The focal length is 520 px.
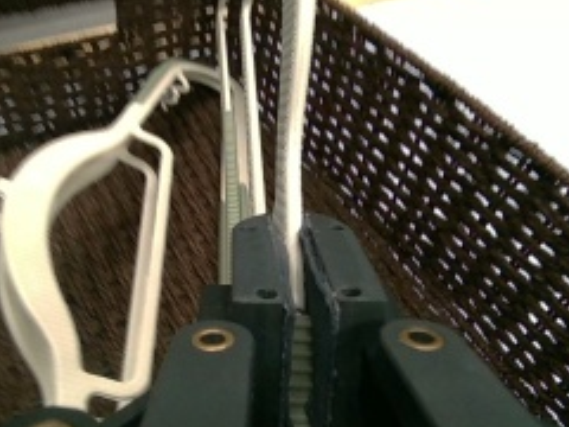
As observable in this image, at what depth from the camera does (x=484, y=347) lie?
29.4 cm

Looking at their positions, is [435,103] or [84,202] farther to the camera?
[84,202]

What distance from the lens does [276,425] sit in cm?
7.9

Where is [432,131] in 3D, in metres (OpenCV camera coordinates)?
(0.075, -0.042, 0.274)

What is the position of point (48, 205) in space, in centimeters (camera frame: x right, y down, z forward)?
(-10.4, -0.4, 21.8)

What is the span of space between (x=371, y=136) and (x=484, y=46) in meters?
0.308

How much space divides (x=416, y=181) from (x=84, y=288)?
195 mm

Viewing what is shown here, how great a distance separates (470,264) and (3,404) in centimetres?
24.6

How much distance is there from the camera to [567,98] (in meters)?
0.507

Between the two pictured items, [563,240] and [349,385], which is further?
[563,240]

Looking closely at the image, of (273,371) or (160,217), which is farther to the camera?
(160,217)

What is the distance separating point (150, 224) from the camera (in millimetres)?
308

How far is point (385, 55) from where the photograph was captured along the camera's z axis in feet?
0.916

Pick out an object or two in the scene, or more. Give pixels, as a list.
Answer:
- hanger (297,96)

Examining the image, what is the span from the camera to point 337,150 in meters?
0.343

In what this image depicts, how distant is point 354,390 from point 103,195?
0.914 feet

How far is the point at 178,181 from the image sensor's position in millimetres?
343

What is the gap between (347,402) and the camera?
0.256ft
